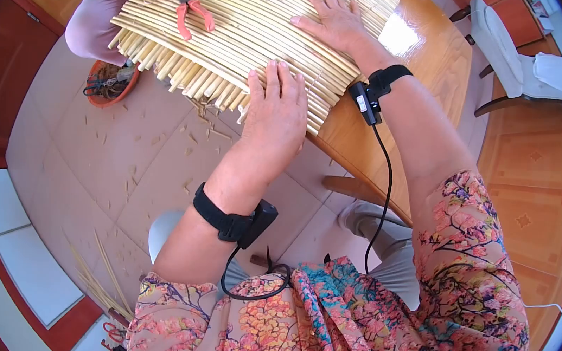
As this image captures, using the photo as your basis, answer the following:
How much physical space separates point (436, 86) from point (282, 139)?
0.390 m

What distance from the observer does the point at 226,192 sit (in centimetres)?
22.1

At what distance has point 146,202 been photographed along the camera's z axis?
0.689m

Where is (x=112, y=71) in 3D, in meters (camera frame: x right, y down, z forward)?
(-0.686, -0.429, 0.608)

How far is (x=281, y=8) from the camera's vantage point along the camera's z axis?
0.922 ft

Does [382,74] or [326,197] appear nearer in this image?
[382,74]

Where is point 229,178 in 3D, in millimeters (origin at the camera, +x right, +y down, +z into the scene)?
(-53, 3, 220)

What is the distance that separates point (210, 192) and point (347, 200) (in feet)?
2.191

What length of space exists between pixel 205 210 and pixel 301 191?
2.441ft

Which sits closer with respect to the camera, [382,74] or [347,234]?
[382,74]

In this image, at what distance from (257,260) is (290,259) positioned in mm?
122

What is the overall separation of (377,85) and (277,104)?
13.6 centimetres

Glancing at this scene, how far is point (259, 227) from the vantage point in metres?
0.286

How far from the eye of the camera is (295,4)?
28.6 cm

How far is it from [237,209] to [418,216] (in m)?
0.201

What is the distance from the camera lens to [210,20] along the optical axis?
0.247 meters

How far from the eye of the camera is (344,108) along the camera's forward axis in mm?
320

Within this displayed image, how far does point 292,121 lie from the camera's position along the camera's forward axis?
0.794ft

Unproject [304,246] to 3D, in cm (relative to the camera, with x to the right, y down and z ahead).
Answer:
(9.1, 27.0, 78.8)

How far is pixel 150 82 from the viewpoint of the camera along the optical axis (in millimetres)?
670
